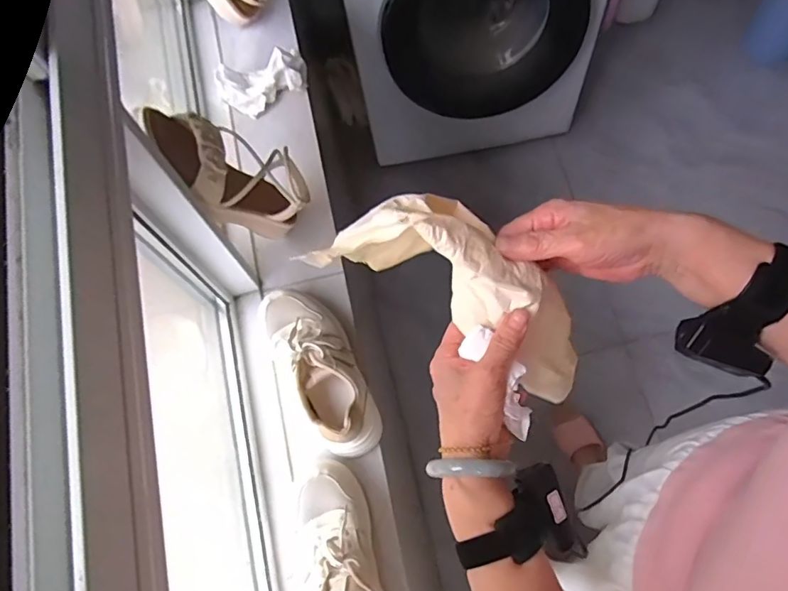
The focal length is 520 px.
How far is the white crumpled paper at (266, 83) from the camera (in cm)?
84.3
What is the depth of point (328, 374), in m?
0.650
